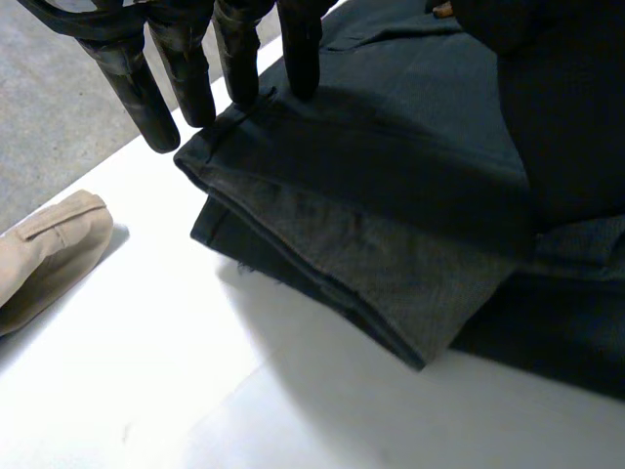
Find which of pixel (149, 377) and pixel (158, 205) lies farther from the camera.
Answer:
pixel (158, 205)
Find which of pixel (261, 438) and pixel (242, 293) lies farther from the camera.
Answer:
pixel (242, 293)
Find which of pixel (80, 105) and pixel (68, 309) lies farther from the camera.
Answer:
pixel (80, 105)
